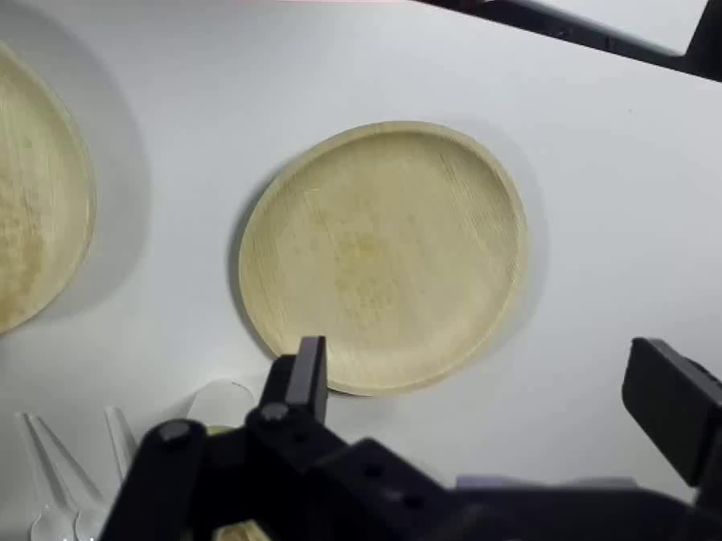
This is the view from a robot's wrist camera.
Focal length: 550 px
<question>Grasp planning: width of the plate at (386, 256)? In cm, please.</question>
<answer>About 25.7 cm</answer>
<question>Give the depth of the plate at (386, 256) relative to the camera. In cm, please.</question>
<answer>About 48.8 cm</answer>
